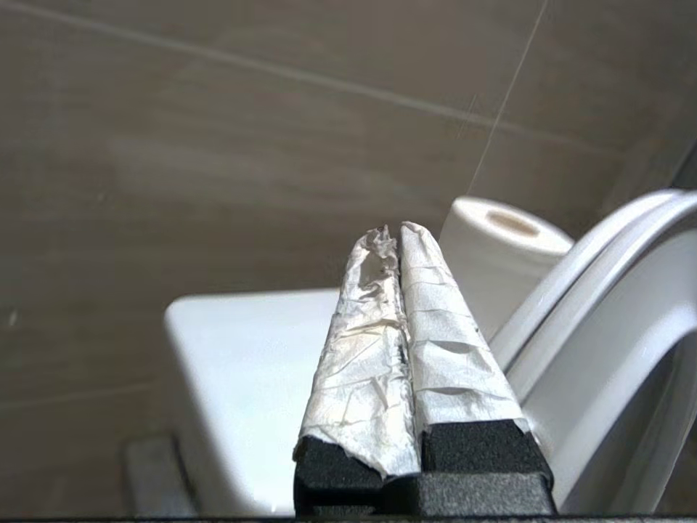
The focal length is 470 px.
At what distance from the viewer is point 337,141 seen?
43.9 cm

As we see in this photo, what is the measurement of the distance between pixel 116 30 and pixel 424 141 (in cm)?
29.3

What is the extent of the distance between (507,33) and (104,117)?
376 millimetres

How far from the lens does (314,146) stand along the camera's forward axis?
1.411 feet

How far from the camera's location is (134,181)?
36.4 cm

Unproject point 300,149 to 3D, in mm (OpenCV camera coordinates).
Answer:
(-43, -100, 425)

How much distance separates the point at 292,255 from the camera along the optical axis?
474 millimetres

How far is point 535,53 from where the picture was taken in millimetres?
493

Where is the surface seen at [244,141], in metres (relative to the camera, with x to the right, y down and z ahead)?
(-0.087, -0.100, 0.394)

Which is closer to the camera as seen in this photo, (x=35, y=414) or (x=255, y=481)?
(x=255, y=481)

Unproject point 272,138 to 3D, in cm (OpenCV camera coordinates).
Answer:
(-6.5, -10.6, 40.6)

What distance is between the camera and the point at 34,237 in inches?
13.63

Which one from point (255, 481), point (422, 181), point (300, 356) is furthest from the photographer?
point (422, 181)

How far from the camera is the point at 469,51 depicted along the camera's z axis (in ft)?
1.495

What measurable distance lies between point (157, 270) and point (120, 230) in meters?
0.048

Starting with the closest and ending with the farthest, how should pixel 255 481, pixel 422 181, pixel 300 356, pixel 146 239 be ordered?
1. pixel 255 481
2. pixel 300 356
3. pixel 146 239
4. pixel 422 181

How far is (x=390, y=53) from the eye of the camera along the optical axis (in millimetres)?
419

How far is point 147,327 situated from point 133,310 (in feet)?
0.079

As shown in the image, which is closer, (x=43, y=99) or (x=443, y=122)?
(x=43, y=99)

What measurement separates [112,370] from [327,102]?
31.5 centimetres

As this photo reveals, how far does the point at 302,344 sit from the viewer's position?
0.305m

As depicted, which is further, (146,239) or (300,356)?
(146,239)
